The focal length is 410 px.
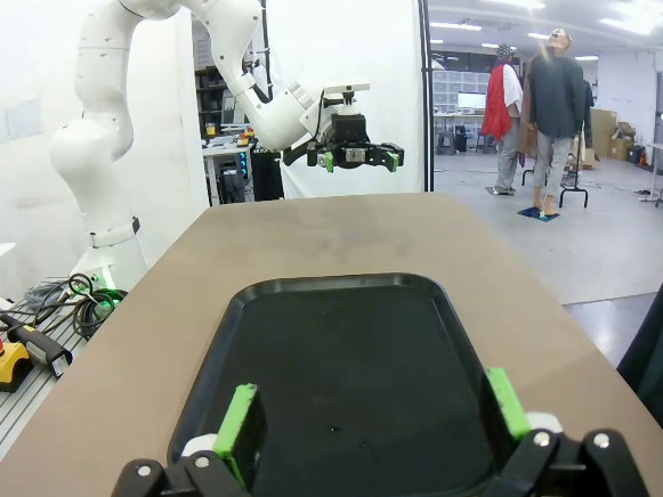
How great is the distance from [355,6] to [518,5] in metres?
4.18

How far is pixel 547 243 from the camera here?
3.05m

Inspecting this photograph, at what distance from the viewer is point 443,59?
5.42 metres

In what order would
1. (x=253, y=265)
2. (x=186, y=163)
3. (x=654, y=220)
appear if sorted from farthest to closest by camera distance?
(x=654, y=220) > (x=186, y=163) > (x=253, y=265)

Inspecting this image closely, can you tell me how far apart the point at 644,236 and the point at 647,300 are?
1.46 metres

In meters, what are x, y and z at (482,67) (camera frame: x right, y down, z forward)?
(2.266, -2.745, 5.423)

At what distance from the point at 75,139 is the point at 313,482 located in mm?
668

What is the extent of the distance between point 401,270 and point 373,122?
6.156ft

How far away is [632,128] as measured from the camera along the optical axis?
18.203ft

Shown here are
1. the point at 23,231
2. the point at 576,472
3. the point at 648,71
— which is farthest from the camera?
the point at 648,71

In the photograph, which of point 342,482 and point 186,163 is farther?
point 186,163

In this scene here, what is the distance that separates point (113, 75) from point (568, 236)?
3549 millimetres

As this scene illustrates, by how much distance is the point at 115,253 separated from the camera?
0.75m

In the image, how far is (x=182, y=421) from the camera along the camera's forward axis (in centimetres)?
29.8

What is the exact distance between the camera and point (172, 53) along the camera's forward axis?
5.013ft

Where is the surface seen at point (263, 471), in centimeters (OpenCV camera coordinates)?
(-5.2, 16.7, 26.9)

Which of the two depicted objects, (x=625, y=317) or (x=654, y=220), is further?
(x=654, y=220)

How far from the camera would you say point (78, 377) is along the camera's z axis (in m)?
0.37

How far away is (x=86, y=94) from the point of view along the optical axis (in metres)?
0.64

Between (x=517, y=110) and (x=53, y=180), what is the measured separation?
13.984ft

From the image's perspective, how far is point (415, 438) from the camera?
0.29m

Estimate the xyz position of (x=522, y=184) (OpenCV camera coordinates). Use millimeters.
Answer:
(2439, -833, 4760)

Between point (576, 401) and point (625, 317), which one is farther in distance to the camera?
point (625, 317)
